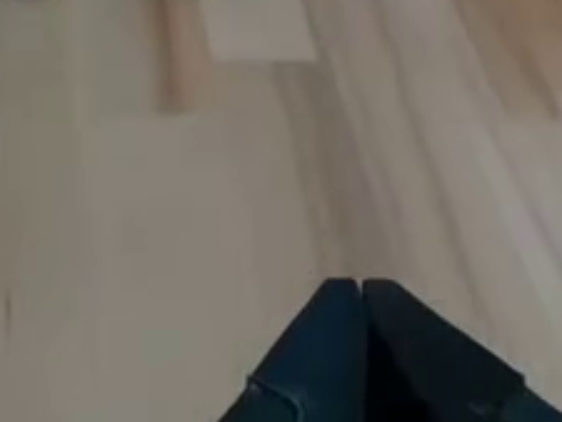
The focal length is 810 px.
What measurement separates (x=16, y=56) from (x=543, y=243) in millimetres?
192

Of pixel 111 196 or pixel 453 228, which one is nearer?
pixel 111 196

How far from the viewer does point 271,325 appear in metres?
0.239

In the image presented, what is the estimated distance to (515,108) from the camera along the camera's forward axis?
0.316 metres

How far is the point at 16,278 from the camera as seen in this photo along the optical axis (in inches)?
9.04

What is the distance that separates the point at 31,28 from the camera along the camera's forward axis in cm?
28.5

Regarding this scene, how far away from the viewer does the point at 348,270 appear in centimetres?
25.6

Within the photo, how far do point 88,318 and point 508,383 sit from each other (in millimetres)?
170

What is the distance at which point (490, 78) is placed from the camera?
1.059ft

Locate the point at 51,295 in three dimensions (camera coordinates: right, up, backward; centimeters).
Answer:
(-6.5, -2.4, -22.9)

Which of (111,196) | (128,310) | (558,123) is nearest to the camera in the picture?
(128,310)

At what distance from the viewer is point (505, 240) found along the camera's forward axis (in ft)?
0.909

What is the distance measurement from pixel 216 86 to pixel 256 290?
3.24 inches

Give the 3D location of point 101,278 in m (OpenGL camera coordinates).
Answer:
(-0.052, -0.019, -0.236)

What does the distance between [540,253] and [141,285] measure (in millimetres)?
135

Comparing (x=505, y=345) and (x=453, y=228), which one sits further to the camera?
(x=453, y=228)

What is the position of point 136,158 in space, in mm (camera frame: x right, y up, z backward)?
(-47, 17, -262)

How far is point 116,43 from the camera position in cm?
28.9

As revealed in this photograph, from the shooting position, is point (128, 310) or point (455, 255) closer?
point (128, 310)

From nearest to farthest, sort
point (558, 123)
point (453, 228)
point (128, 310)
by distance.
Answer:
point (128, 310), point (453, 228), point (558, 123)

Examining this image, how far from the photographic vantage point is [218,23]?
307 mm

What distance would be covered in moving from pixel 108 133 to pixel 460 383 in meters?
0.208

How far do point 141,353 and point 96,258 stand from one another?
3.3 centimetres
